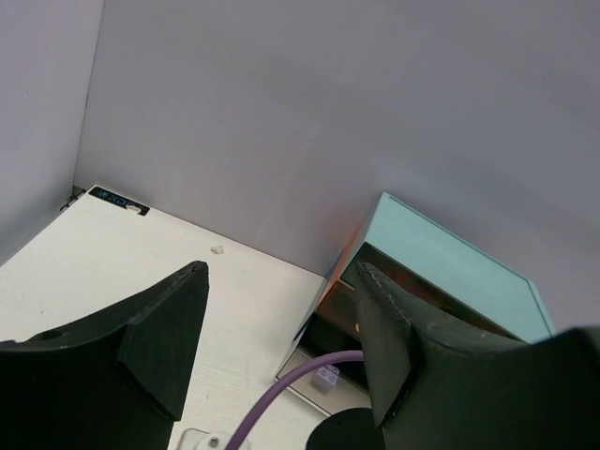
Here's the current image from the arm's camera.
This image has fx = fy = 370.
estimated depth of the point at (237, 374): 20.9 in
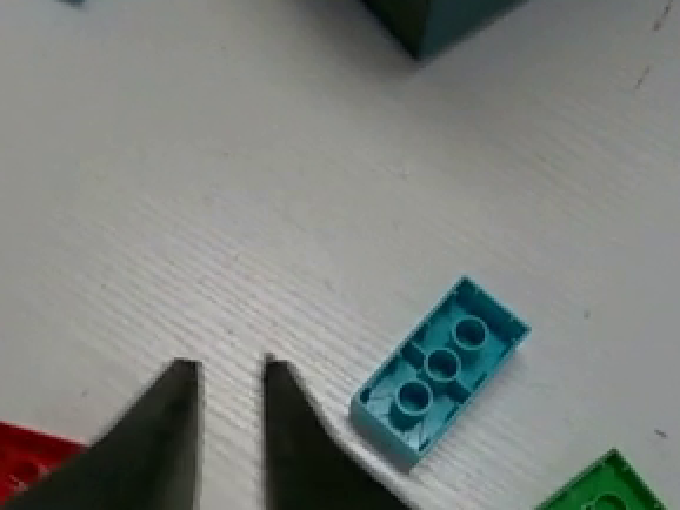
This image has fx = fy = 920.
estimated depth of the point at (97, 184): 14.7 in
